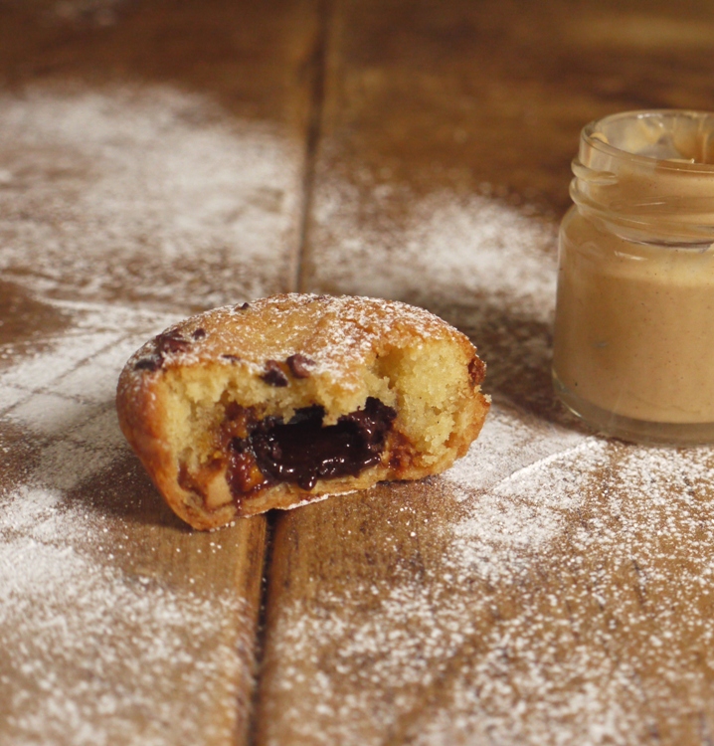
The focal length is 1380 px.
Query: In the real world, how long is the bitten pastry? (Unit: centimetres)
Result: 6.8 centimeters or so.
